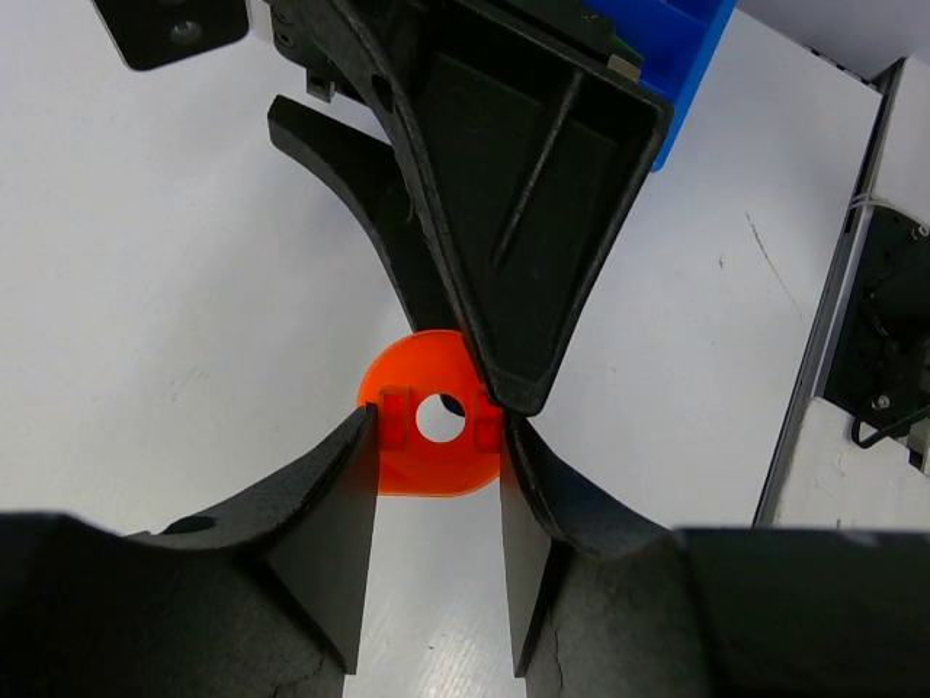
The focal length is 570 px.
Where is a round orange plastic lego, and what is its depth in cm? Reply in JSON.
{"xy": [425, 364], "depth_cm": 15.3}
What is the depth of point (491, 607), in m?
0.354
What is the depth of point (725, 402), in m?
0.425
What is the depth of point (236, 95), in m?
0.418
